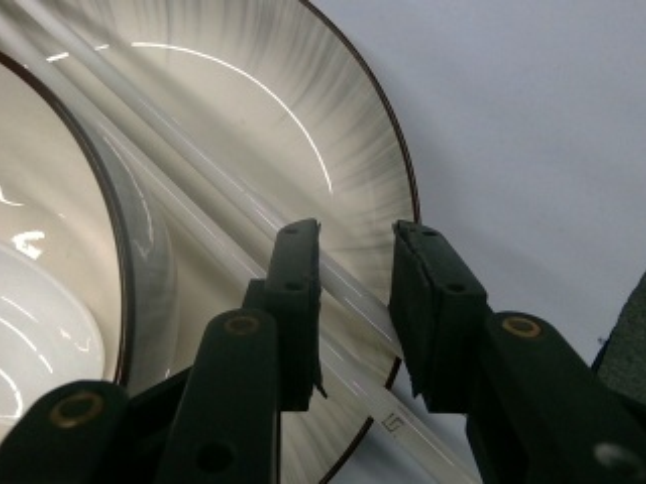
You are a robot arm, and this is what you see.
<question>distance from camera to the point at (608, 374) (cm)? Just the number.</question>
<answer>75.0</answer>
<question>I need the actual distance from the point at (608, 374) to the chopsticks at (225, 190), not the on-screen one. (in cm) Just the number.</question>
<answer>84.0</answer>
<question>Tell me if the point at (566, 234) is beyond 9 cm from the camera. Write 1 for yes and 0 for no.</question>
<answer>1</answer>
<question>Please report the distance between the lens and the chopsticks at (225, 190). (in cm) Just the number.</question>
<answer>13.5</answer>
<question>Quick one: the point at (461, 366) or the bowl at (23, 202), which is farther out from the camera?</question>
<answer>bowl at (23, 202)</answer>
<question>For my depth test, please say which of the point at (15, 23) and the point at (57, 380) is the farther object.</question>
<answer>point at (15, 23)</answer>
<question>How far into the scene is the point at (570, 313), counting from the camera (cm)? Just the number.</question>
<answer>14.6</answer>
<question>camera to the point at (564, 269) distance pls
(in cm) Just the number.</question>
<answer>14.7</answer>
